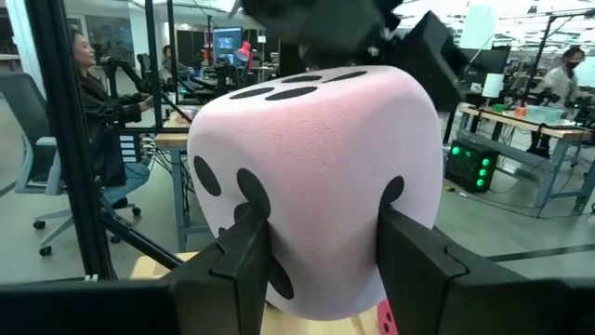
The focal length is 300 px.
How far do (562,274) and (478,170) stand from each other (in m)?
1.42

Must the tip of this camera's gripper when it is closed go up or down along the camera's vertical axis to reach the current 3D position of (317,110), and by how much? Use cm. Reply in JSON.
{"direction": "up", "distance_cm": 3.5}

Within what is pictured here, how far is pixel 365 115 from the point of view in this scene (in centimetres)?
9.1

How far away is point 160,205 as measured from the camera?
262.4 centimetres

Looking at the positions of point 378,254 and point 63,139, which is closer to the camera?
point 378,254

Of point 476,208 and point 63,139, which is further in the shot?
point 476,208

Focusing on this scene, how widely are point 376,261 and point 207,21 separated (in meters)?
3.78

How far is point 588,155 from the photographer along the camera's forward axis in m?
3.13

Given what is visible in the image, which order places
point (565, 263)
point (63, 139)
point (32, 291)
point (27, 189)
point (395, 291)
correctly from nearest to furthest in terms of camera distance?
1. point (32, 291)
2. point (395, 291)
3. point (63, 139)
4. point (27, 189)
5. point (565, 263)

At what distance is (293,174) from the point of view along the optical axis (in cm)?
8.8

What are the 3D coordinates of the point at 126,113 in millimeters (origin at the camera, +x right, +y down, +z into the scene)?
(-972, -304, 1727)

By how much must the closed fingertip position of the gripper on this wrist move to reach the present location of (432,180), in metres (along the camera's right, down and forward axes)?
(0.043, -0.013, 0.009)

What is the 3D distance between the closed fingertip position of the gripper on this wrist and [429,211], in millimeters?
44

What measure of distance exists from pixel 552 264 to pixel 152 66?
310.2cm

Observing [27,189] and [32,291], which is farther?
[27,189]

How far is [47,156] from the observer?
6.114 feet

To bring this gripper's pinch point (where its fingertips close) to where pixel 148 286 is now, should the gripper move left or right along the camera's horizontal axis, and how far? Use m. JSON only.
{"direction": "left", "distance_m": 0.028}

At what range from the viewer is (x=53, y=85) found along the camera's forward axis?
17.28 inches

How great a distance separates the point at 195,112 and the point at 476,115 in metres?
3.53

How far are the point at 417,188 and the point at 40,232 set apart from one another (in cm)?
288.3

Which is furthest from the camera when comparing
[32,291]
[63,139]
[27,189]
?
[27,189]

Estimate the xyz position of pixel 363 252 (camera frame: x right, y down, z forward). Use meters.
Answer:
(0.021, 0.028, 0.096)

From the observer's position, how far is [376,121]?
93 millimetres

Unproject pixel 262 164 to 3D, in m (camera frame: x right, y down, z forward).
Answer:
(-0.010, -0.001, 0.091)

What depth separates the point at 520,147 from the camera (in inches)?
141.25

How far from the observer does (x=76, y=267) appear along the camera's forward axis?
74.80 inches

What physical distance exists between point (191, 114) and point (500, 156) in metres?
3.66
